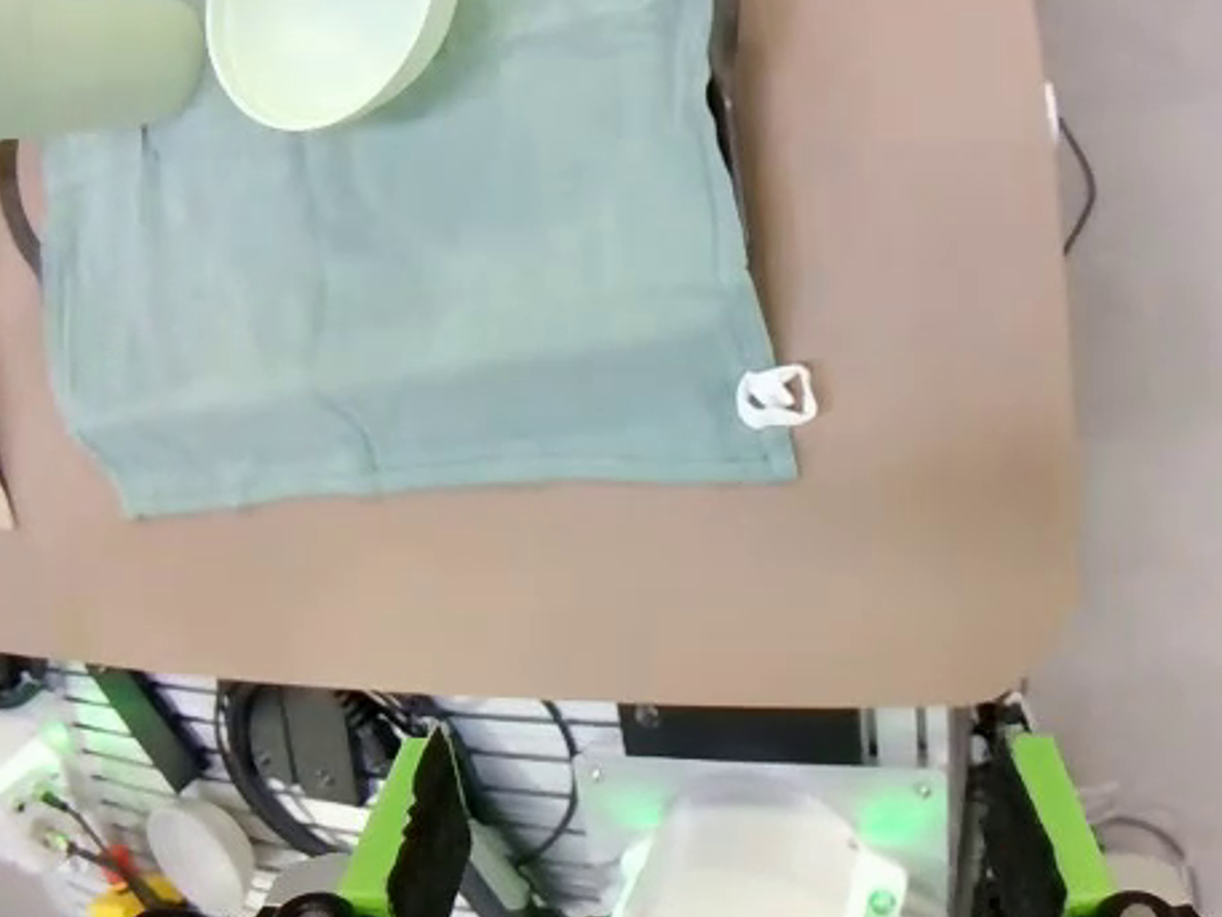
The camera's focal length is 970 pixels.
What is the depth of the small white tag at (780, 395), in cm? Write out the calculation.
True span ≈ 3.0 cm
Endpoints: (735, 400), (813, 393)
Span in the image = √((813 − 735)² + (400 − 393)²) = 78 px
Distance from the camera = focal length × true span ÷ span in the image = 970 × 3.0 ÷ 78 = 37.3 cm
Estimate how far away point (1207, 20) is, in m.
1.021
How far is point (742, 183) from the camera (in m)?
0.334
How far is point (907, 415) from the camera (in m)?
0.359
